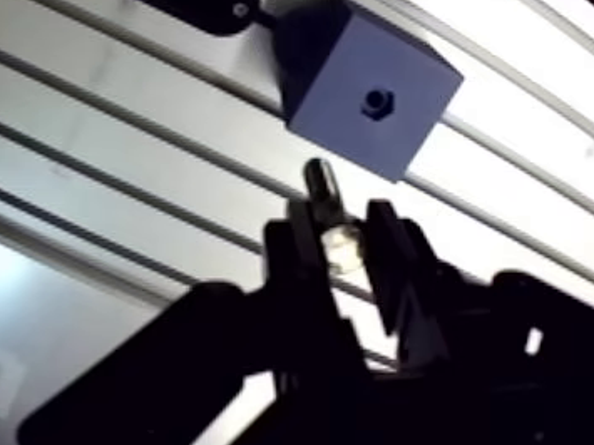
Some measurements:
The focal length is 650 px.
Prompt: What gripper opening do I need for the dark-blue cube-shaped block at (368,82)? Measure in inches.
Response: The dark-blue cube-shaped block at (368,82) has a width of 3.0 in.

